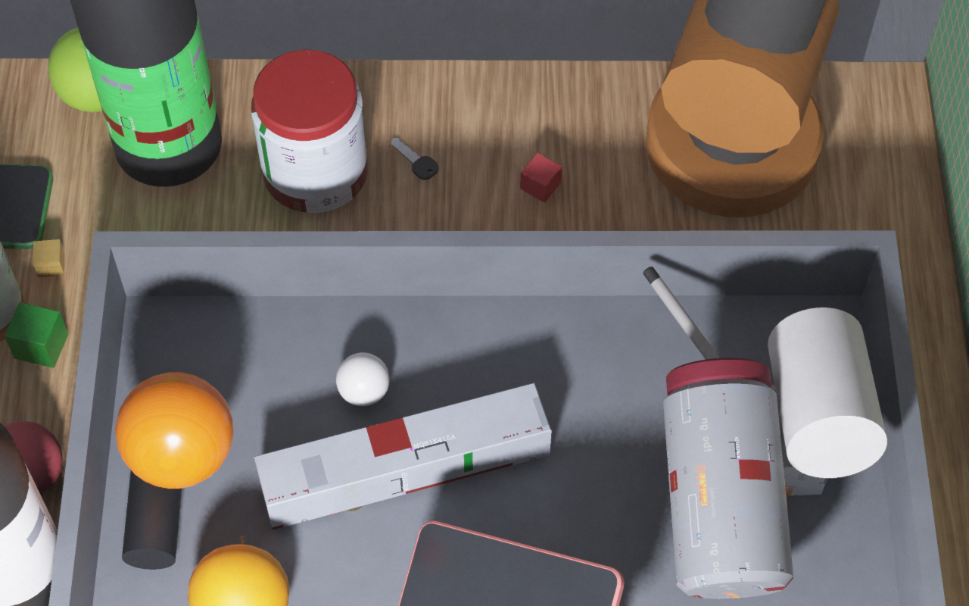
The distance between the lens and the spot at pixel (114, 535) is 136 cm.
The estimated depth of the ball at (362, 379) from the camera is 138 cm.
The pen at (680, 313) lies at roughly 138 cm from the camera.
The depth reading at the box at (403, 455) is 134 cm.
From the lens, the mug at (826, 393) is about 128 cm away.
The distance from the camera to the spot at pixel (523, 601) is 124 cm.
